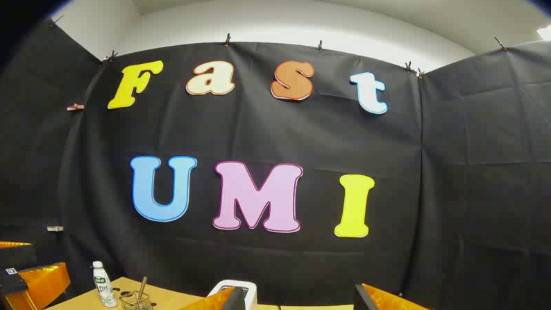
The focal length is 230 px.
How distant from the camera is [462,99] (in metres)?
0.79

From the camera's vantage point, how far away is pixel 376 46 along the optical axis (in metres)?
1.24

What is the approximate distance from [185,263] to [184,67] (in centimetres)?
110.8

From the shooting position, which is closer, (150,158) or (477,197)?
(477,197)

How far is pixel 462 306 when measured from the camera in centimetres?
45.5

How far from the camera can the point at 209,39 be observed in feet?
3.85

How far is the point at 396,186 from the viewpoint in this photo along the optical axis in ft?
3.11

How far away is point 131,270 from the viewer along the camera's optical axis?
0.79 meters

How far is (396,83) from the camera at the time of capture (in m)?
1.11

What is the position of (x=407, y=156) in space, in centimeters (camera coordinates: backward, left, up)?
(-98.7, -65.0, 1.2)

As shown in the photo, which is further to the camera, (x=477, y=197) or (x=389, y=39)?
(x=389, y=39)

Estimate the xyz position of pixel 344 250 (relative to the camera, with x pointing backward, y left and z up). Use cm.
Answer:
(-87.2, -30.2, -47.1)

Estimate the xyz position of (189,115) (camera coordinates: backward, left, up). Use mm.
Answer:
(-1014, 410, 228)

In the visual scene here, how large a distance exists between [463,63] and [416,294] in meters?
1.39

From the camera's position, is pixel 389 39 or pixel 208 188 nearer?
pixel 208 188

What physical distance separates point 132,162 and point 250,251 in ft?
2.36

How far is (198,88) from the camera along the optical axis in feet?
3.46

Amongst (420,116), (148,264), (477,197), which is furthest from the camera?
(420,116)

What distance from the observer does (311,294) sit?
81.3cm

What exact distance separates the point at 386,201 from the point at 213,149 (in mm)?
833

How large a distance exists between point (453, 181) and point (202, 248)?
3.865ft

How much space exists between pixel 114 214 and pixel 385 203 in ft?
4.26

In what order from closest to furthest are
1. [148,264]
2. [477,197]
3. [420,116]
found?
[477,197], [148,264], [420,116]
